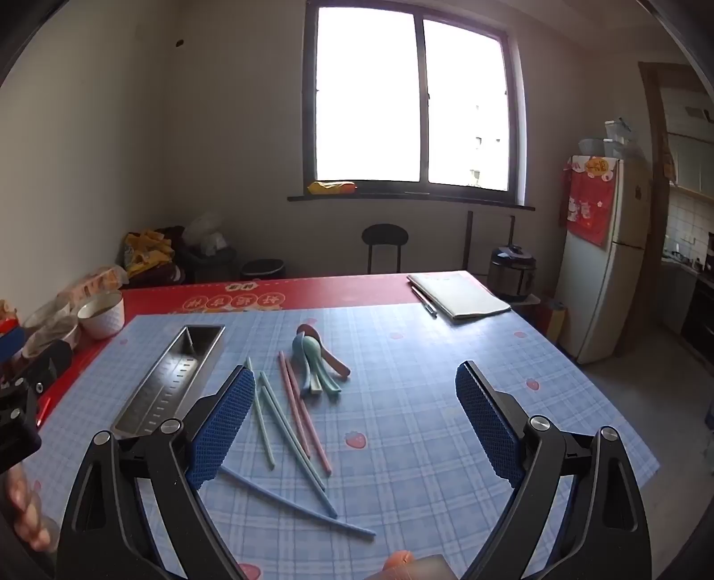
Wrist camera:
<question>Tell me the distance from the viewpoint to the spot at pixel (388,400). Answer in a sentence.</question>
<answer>The camera is 36.7 cm from the spot at pixel (388,400).</answer>
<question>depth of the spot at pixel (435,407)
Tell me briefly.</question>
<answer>34.9 cm from the camera.</answer>
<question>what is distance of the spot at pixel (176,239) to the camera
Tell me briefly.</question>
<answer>Maybe 114.5 cm.</answer>
